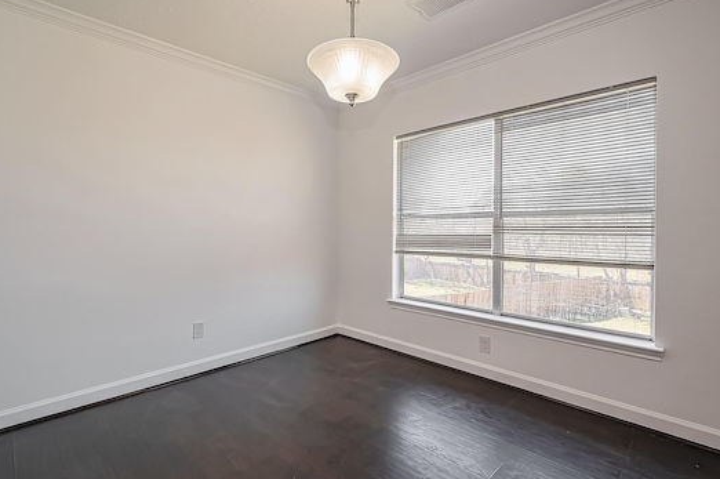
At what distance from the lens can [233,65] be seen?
3.24m

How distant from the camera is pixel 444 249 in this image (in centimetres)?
351

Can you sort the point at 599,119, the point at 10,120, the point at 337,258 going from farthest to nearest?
the point at 337,258 → the point at 599,119 → the point at 10,120

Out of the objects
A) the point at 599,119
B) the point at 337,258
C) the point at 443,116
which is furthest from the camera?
the point at 337,258

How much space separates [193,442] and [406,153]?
2967mm

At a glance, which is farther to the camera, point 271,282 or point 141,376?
point 271,282

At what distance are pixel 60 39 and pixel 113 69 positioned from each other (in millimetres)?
333

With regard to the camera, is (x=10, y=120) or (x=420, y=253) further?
(x=420, y=253)

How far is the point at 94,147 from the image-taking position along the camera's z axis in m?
2.56

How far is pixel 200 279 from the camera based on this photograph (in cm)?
318

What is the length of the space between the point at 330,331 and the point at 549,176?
2722 millimetres

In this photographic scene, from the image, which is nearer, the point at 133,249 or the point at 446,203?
the point at 133,249

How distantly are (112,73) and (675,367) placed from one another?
4209 mm

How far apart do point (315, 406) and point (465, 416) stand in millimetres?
1030

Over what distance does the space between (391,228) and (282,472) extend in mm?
2425

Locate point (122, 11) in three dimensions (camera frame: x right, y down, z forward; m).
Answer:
(-1.59, -1.52, 2.40)

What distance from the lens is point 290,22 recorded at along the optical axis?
2571 mm

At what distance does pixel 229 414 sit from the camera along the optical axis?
99.6 inches

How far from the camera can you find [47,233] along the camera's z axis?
7.83 feet

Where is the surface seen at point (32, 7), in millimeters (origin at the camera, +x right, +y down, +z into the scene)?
(-2071, -1464, 2253)

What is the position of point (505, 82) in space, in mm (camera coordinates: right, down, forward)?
(1154, -1256, 3002)

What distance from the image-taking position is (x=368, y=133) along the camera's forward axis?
13.2 ft

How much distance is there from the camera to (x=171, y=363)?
3.02 m
